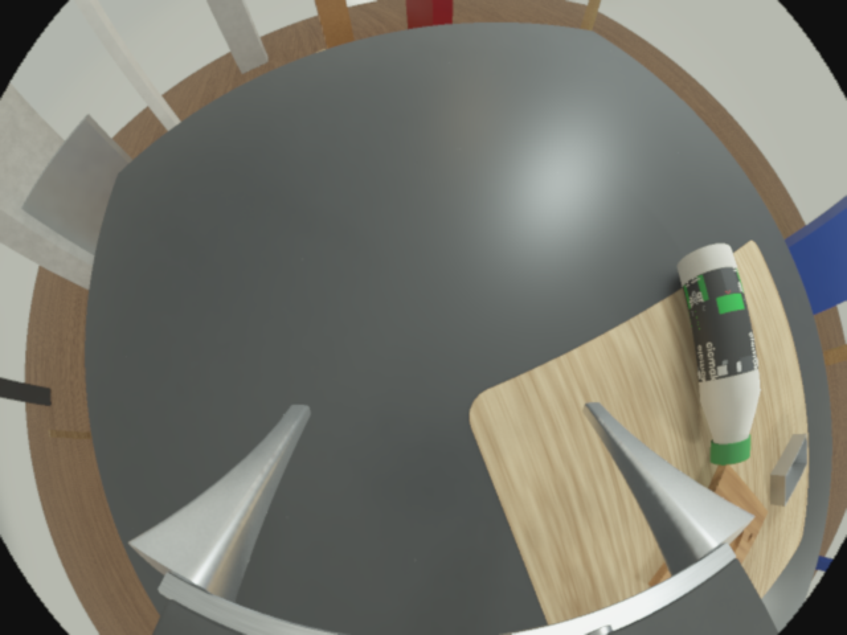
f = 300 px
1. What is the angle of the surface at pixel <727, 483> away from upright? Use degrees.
89 deg.
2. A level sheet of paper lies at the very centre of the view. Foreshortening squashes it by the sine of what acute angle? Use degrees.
74 deg.
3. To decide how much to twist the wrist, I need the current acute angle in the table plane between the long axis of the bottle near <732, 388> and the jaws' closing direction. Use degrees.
88 deg.
